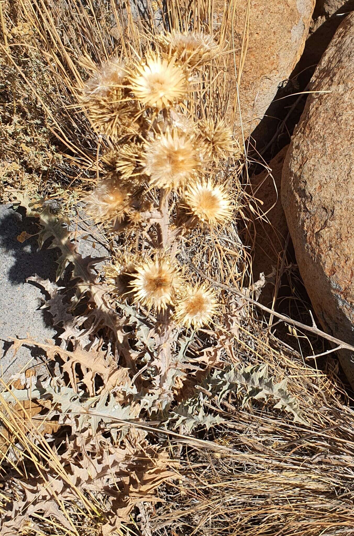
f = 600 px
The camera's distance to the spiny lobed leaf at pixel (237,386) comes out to 617 mm.
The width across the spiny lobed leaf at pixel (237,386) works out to 55 mm.
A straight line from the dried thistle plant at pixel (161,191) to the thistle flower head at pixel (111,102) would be 92 mm long.
